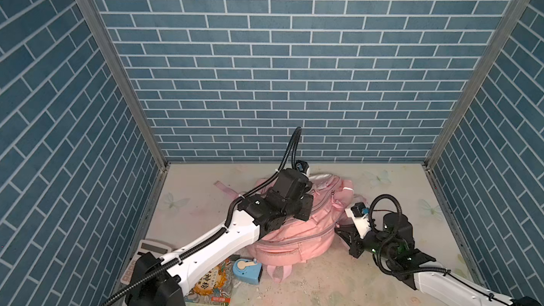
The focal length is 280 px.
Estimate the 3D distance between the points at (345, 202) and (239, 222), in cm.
47.1
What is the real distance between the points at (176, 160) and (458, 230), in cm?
121.3
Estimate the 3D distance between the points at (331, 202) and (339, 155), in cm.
43.5
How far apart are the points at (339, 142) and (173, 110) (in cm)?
67.7
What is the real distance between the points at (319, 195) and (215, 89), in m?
0.533
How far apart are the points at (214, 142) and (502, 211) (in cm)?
105.7
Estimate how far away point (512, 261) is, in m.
0.826
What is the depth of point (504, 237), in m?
0.857
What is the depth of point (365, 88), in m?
1.002
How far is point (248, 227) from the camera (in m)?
0.531
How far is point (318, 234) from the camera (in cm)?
78.8
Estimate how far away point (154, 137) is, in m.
1.155
